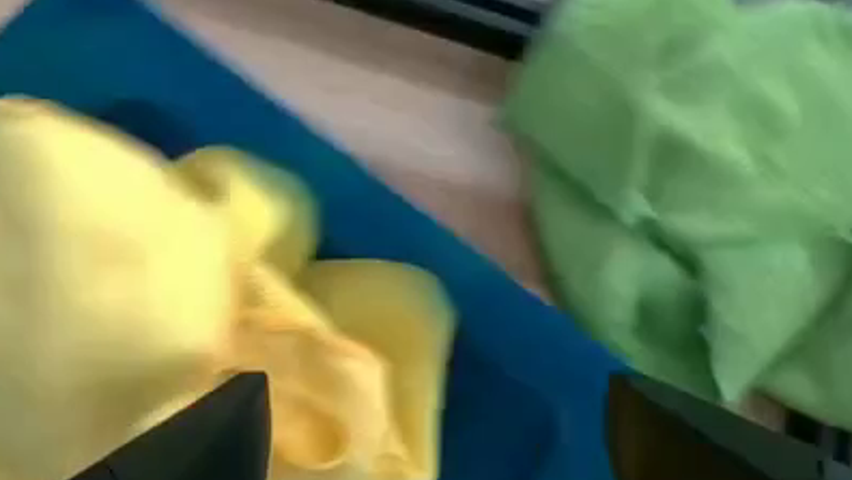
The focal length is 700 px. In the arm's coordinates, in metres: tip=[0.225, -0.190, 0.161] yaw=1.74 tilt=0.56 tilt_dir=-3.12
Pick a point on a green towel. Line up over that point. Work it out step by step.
Green towel: at (751, 246)
Where the gripper would land: (388, 411)
Offset right in the picture ≈ 0.156 m
Offset up in the picture ≈ 0.068 m
Picture right, in the arm's axes = (cos(yaw), sin(yaw)) = (cos(1.74), sin(1.74)) = (-0.168, 0.986)
Picture up, in the arm's axes = (-sin(yaw), cos(yaw)) = (-0.986, -0.168)
Move = offset right × picture right + offset up × picture up = 0.156 × (-0.168, 0.986) + 0.068 × (-0.986, -0.168) = (-0.093, 0.142) m
Target = tip + move = (0.225, -0.190) + (-0.093, 0.142) = (0.132, -0.048) m
Length of the move = √((-0.093)² + 0.142²) = 0.170 m
Lined up to begin with (within 0.02 m)? 0.170 ≥ 0.02, so no
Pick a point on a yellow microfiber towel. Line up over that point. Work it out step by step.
Yellow microfiber towel: at (117, 278)
Where the gripper would land: (388, 411)
Offset right in the picture ≈ -0.072 m
Offset up in the picture ≈ 0.034 m
Picture right, in the arm's axes = (cos(yaw), sin(yaw)) = (cos(1.74), sin(1.74)) = (-0.168, 0.986)
Picture up, in the arm's axes = (-sin(yaw), cos(yaw)) = (-0.986, -0.168)
Move = offset right × picture right + offset up × picture up = -0.072 × (-0.168, 0.986) + 0.034 × (-0.986, -0.168) = (-0.021, -0.077) m
Target = tip + move = (0.225, -0.190) + (-0.021, -0.077) = (0.204, -0.267) m
Length of the move = √((-0.021)² + (-0.077)²) = 0.080 m
Lined up to begin with (within 0.02 m)? 0.080 ≥ 0.02, so no
